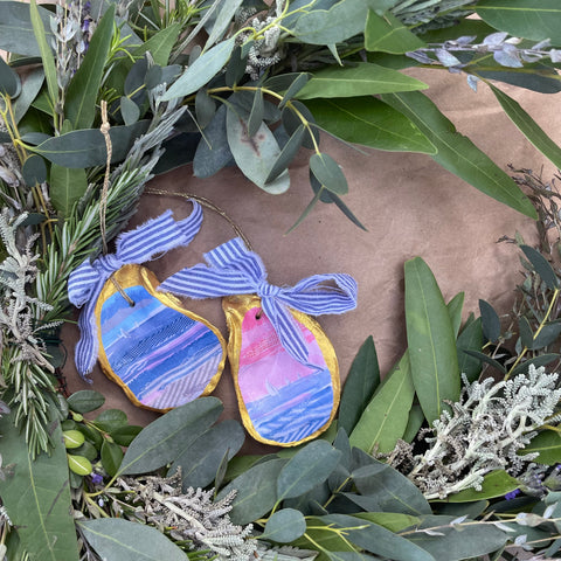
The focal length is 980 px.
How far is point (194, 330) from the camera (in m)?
0.462
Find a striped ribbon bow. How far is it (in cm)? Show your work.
Location: (272, 298)
Opposite edges: (172, 275), (352, 307)
Apparent size = sqrt((352 - 172)^2 + (307 - 275)^2) = 183 px
Actual size: about 8.6 cm
Distance = focal length * actual size / apparent size = 980 * 8.6 / 183 = 46.1 cm
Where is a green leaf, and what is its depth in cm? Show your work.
Location: (429, 340)
Opposite edges: (417, 257), (440, 415)
Apparent size = sqrt((440 - 417)^2 + (415 - 257)^2) = 160 px
Actual size: about 7.8 cm
Distance = focal length * actual size / apparent size = 980 * 7.8 / 160 = 47.8 cm
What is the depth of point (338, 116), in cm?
45.1
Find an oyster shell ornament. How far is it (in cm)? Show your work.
Location: (275, 340)
Opposite edges: (228, 242), (317, 434)
Apparent size = sqrt((317 - 228)^2 + (434 - 242)^2) = 212 px
Actual size: about 10.1 cm
Distance = focal length * actual size / apparent size = 980 * 10.1 / 212 = 46.7 cm
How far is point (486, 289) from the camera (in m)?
0.507
